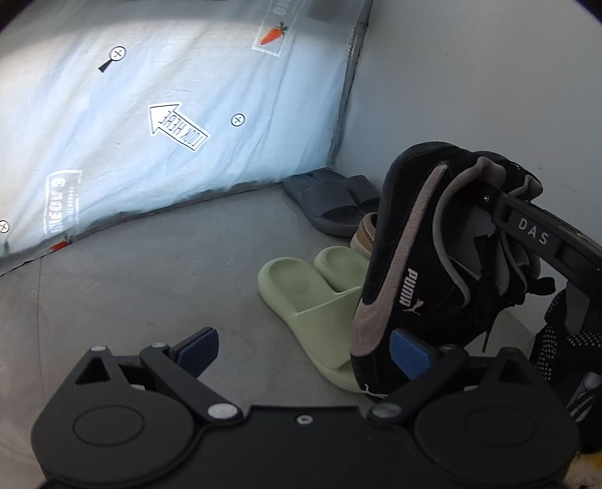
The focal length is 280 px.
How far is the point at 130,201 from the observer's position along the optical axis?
46.9 cm

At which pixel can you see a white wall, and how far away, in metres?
[470,75], 0.406 metres

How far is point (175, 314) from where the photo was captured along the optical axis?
35.0 cm

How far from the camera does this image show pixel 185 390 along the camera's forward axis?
65mm

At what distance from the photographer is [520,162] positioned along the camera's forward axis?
0.393 meters

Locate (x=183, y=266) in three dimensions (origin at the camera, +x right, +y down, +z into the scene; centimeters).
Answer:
(-20.0, 0.9, 42.7)

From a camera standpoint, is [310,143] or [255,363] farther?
[310,143]

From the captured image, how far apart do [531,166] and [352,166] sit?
473mm

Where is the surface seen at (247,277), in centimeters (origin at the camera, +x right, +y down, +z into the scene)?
(-9.2, 2.6, 43.3)

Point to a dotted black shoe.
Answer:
(564, 346)

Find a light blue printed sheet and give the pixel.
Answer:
[151,124]

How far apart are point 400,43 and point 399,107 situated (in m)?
0.172

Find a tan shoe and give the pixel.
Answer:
[367,233]

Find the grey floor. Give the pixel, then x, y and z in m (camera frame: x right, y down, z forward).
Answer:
[132,293], at (-0.260, 0.050, 0.359)

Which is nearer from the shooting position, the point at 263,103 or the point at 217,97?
the point at 217,97

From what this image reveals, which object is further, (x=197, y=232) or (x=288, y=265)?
(x=197, y=232)

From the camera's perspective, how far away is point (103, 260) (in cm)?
39.9

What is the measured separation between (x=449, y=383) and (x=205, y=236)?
1.607 feet

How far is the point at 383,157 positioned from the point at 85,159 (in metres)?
0.657

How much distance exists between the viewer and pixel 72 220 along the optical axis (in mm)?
397

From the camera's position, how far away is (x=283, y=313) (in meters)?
0.365

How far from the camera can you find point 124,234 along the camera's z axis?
0.463 meters
